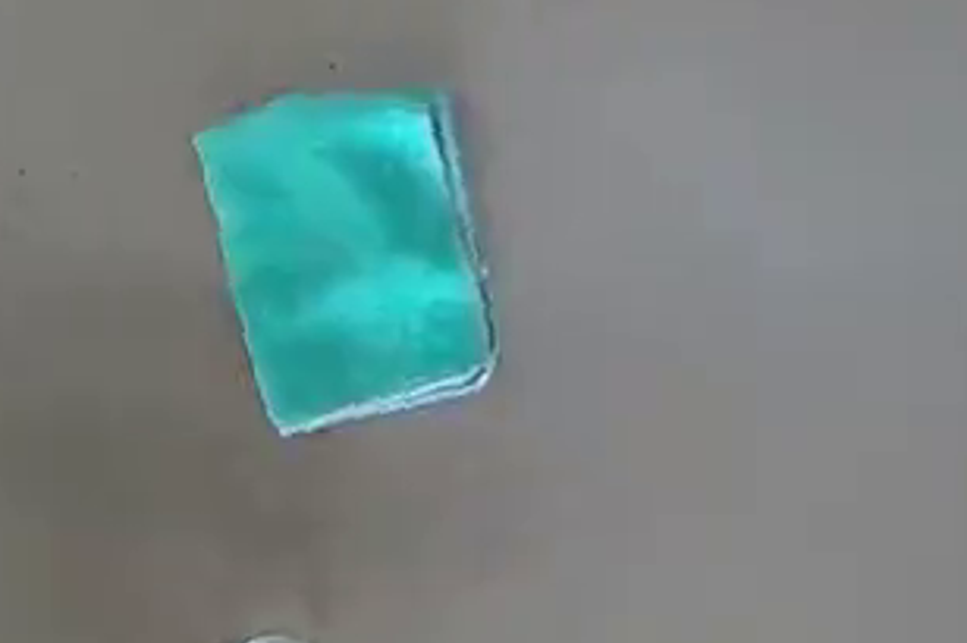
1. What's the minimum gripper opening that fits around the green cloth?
11.3 centimeters
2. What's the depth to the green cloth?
55.5 centimeters
